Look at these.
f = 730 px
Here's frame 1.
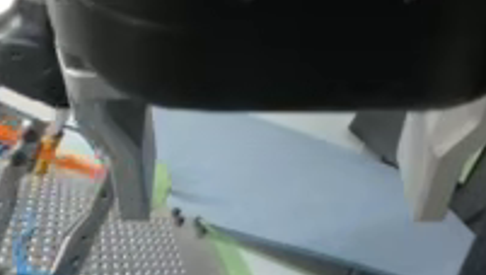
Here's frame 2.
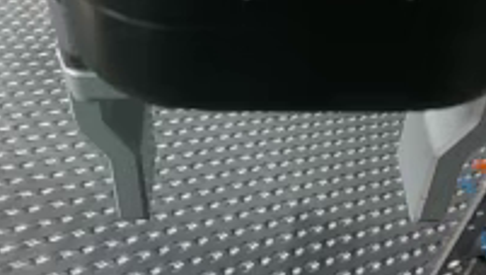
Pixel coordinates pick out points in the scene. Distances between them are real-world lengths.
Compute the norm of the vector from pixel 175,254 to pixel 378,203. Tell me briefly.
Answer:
As the crow flies, pixel 175,254 to pixel 378,203 is 7.0 inches.
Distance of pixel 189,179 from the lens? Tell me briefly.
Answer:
Pixel 189,179 sits 19.7 inches from the camera.
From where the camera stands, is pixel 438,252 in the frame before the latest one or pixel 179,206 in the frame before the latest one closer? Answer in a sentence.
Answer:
Of the two, pixel 438,252 in the frame before the latest one and pixel 179,206 in the frame before the latest one, the one nearest the camera is pixel 179,206 in the frame before the latest one.
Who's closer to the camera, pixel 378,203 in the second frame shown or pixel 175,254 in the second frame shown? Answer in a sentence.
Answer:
When pixel 378,203 in the second frame shown and pixel 175,254 in the second frame shown are compared by distance to the camera, the closer is pixel 175,254 in the second frame shown.
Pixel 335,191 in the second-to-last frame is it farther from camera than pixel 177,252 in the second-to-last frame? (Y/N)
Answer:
Y.
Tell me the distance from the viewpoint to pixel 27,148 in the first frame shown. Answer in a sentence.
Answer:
The distance between the camera and pixel 27,148 in the first frame shown comes out to 7.5 inches.
